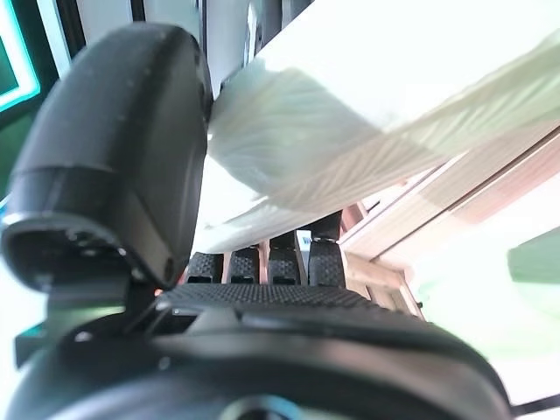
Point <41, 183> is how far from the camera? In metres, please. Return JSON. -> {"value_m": 0.048}
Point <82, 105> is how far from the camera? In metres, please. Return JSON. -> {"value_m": 0.057}
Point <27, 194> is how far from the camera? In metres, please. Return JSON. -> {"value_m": 0.047}
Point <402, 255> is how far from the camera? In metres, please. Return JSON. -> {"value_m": 0.436}
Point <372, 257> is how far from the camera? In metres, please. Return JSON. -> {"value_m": 0.435}
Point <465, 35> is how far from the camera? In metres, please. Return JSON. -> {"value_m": 0.067}
